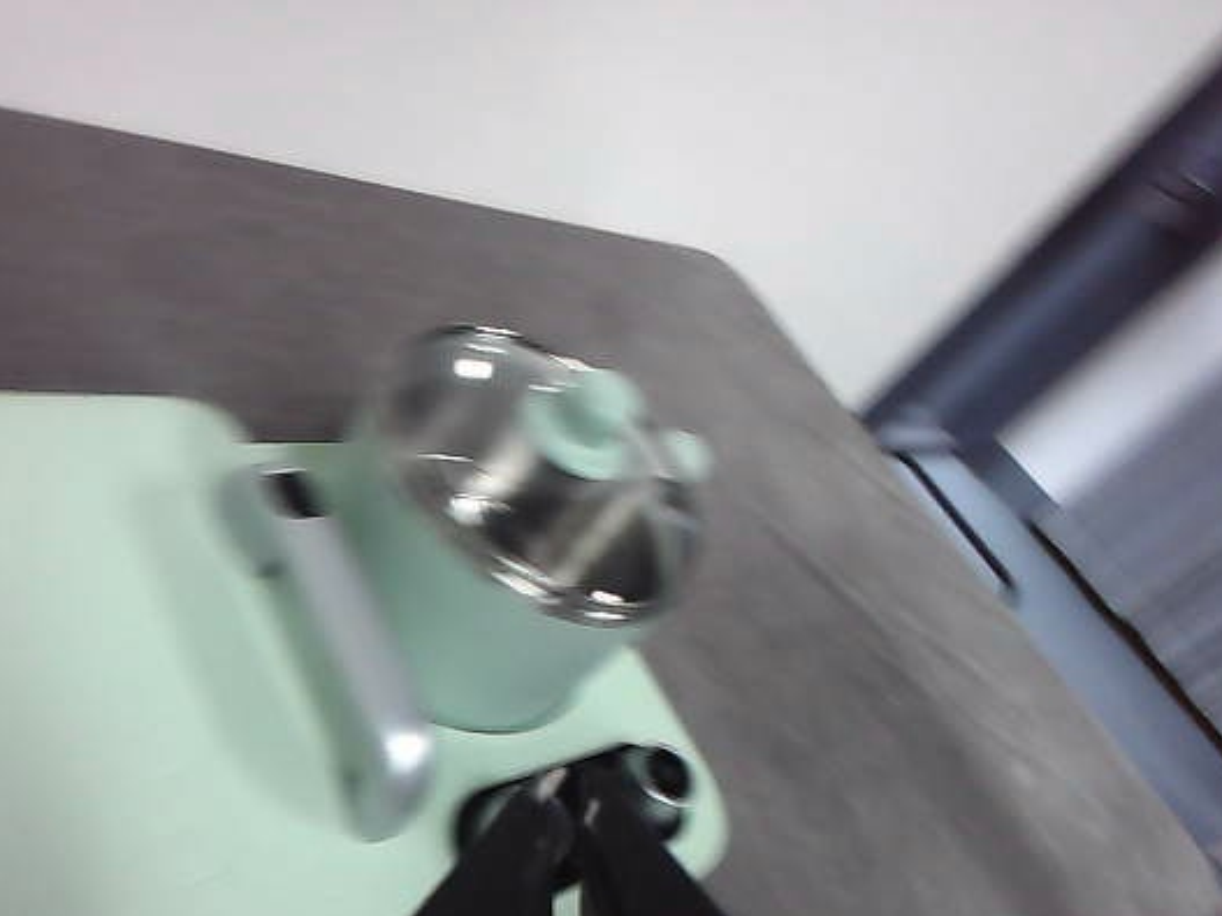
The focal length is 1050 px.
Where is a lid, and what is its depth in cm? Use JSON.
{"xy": [529, 451], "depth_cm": 42.0}
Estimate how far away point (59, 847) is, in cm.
29.3
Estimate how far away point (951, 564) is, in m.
0.96
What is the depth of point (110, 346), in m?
0.56
